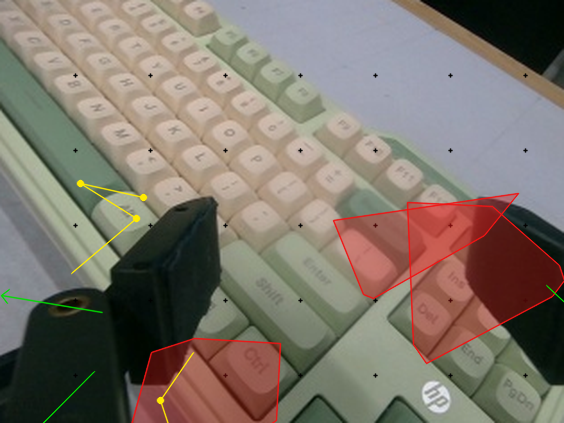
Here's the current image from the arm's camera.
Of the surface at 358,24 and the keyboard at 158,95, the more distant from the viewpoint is the surface at 358,24.
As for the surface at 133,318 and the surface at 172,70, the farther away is the surface at 172,70.
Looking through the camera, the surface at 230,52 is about 211 mm away.
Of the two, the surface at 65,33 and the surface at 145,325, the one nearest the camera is the surface at 145,325.
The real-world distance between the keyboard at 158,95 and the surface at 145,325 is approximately 147 mm.
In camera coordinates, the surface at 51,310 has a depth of 67 mm.
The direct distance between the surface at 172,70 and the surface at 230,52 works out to 34 mm.
